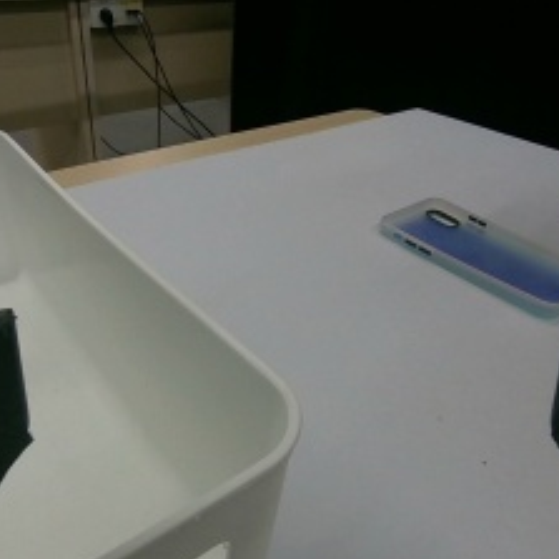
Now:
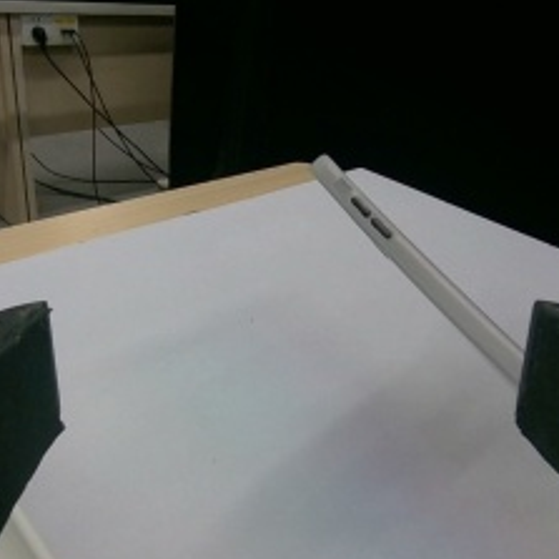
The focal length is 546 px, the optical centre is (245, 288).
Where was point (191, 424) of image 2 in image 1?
[260, 292]
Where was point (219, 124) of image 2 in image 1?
[278, 94]
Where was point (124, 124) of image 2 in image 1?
[185, 101]
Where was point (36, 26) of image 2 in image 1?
[103, 8]
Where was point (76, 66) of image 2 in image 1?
[141, 45]
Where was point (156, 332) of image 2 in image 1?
[227, 230]
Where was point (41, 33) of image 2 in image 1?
[108, 15]
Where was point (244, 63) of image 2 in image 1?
[302, 32]
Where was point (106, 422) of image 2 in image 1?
[187, 288]
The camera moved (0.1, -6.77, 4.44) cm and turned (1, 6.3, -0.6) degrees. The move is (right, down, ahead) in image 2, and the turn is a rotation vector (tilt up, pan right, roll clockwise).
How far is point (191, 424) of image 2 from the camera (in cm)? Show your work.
Same point in image 1: (260, 292)
Lens distortion: small
Without the rotation = (260, 292) rotated by (-1, -6.3, 0.6) degrees = (200, 301)
Disparity in y = 301 − 424 = -123 px
Pixels from centre = 301 − 288 = 13 px
Depth = (focal length × move down − pixels from centre × move ahead) / disparity = (546 × (-6.77) − 13 × 4.44) / (-123) = (-3696.42 − 57.72) / (-123) = -3754.14 / (-123) = 30.5 cm
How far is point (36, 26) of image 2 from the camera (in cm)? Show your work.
Same point in image 1: (103, 8)
Lens distortion: small
Without the rotation = (103, 8) rotated by (-1, -6.3, 0.6) degrees = (41, 9)
Disparity in y = 9 − 26 = -17 px
Pixels from centre = 9 − 288 = -279 px
Depth = (focal length × move down − pixels from centre × move ahead) / disparity = (546 × (-6.77) − (-279) × 4.44) / (-17) = (-3696.42 − (-1238.76)) / (-17) = -2457.66 / (-17) = 144.6 cm
